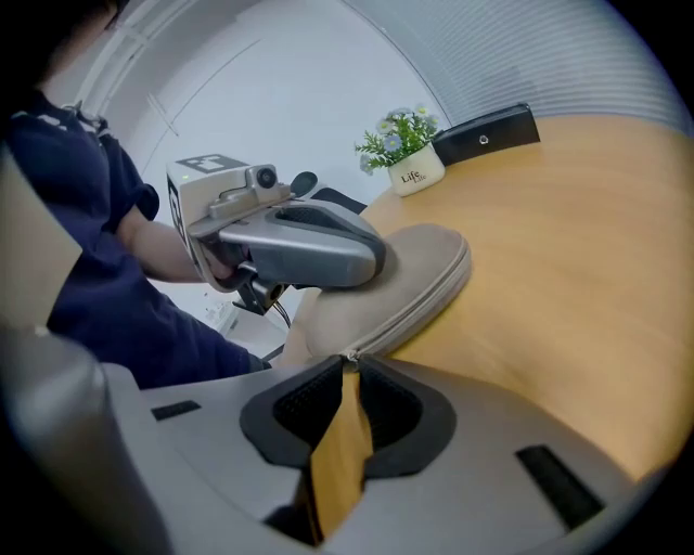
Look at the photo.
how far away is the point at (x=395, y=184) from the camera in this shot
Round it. 35 cm
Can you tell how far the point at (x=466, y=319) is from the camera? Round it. 10 cm
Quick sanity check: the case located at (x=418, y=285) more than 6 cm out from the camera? yep
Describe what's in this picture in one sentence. A person in a dark blue shirt holds a gray gripper device against a beige zippered case on a wooden table, with a potted plant and a black box-like item behind it.
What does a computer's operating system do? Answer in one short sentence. It manages the computer's hardware and runs its programs.
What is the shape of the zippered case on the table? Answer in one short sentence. It is a long, rounded oval.
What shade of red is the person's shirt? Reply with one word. Blue
